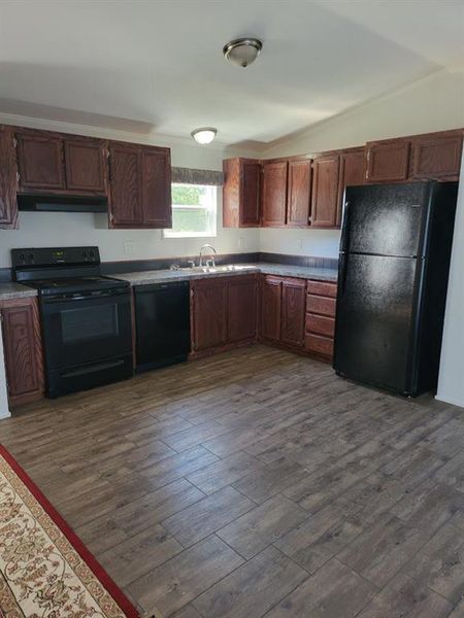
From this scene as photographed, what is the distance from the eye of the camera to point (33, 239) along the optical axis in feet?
12.4

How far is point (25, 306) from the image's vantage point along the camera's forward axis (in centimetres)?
329

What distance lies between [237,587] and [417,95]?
163 inches

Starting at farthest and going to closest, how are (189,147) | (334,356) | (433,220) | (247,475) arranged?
(189,147) → (334,356) → (433,220) → (247,475)

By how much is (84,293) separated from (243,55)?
2.15 m

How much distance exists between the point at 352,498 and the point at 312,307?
7.76ft

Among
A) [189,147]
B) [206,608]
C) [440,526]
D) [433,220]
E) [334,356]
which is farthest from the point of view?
[189,147]

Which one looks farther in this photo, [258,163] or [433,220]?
[258,163]

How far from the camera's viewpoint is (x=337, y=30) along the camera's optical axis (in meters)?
2.84

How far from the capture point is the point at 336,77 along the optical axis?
3.53 meters

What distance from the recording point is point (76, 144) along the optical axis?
360cm

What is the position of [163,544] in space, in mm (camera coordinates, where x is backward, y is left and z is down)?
(-1946, 316, 1084)

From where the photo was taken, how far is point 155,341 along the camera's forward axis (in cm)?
411

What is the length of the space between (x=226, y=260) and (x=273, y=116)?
1740 millimetres

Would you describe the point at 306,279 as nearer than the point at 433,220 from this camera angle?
No

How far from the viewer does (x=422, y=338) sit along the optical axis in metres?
3.45

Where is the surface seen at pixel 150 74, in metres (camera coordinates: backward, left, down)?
(-3.16, 0.61, -1.75)

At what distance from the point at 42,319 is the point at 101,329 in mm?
512

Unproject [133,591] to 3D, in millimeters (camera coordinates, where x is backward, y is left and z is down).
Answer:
(-1698, 395, 1136)

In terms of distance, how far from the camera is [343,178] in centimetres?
425

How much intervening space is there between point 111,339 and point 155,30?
239 cm

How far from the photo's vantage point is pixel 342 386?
149 inches

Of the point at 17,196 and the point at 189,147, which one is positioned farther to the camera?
the point at 189,147
